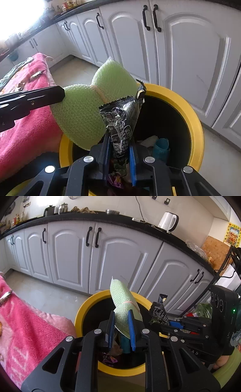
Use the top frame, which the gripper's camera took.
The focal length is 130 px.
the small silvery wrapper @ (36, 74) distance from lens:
0.372 m
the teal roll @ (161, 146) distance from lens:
0.332 m
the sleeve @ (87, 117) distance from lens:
0.137 m
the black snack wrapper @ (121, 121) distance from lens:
0.104 m
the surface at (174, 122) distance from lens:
0.263 m
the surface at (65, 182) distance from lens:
0.061 m
